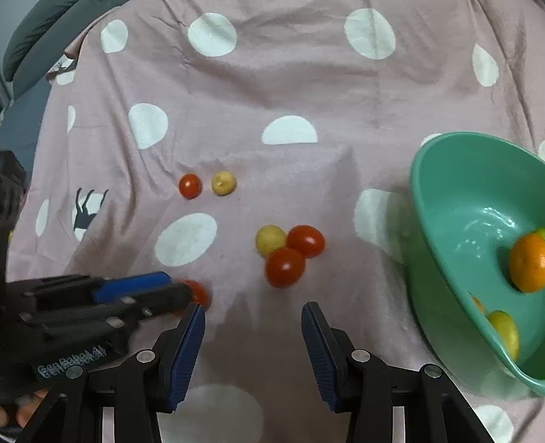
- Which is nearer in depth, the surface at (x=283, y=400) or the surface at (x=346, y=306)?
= surface at (x=283, y=400)
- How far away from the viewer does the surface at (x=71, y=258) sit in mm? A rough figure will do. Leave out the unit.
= 203
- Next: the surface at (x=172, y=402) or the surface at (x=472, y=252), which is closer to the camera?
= surface at (x=172, y=402)
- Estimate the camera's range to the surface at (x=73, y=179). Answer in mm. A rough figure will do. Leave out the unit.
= 281
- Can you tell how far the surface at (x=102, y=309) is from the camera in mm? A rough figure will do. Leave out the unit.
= 98
